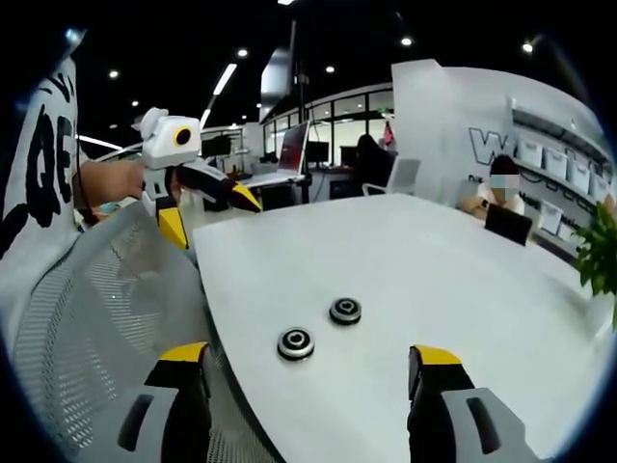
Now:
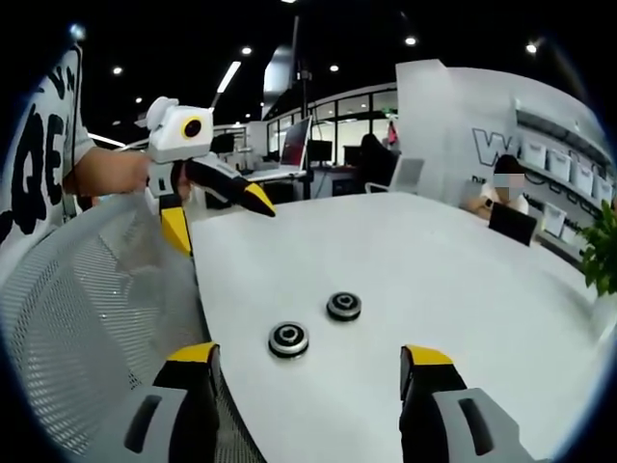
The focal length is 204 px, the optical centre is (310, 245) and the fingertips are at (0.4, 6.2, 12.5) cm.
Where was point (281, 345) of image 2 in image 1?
[290, 349]
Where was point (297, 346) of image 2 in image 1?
[304, 349]
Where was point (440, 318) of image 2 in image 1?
[438, 320]
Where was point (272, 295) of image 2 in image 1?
[276, 301]
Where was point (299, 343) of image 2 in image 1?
[306, 347]
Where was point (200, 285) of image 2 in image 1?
[206, 292]
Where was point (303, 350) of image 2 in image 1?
[309, 353]
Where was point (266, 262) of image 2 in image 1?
[268, 268]
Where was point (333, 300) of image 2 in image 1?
[335, 305]
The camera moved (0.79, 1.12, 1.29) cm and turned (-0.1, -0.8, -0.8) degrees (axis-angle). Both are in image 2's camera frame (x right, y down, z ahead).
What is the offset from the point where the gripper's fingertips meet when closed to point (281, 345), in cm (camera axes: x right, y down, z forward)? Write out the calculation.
In image 1: (290, 349)
Lens distortion: small
Without the rotation = (290, 349) rotated by (0.1, 0.8, 0.8) degrees = (291, 348)
Parallax in x = 291 − 281 = 10 px
Pixels from centre = 291 − 310 = -19 px
Depth = (focal length × move right − pixels from centre × move ahead) ÷ parallax = (204 × 0.79 − (-19) × 1.29) ÷ 10 = (161.16 − (-24.51)) ÷ 10 = 185.67 ÷ 10 = 18.6 cm
Right of the camera ≈ -2.9 cm
Down from the camera ≈ 10.0 cm
Offset = (right, down, depth) − fingertips = (-2.9, 10.0, 18.6) − (0.4, 6.2, 12.5) = (-3.3, 3.8, 6.1) cm
Would closing now pinch that exact spot? no
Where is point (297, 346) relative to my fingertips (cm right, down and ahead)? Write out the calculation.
In image 1: (304, 349)
Lens distortion: small
Without the rotation = (304, 349) rotated by (0.1, 0.8, 0.8) degrees = (305, 348)
Parallax in x = 305 − 297 = 8 px, too small to triangulate
Depth by eye ≈ 18.3 cm
Right of the camera ≈ -1.3 cm
Down from the camera ≈ 9.8 cm
Offset = (right, down, depth) − fingertips = (-1.3, 9.8, 18.3) − (0.4, 6.2, 12.5) = (-1.7, 3.6, 5.8) cm
Would closing now pinch that exact spot? no
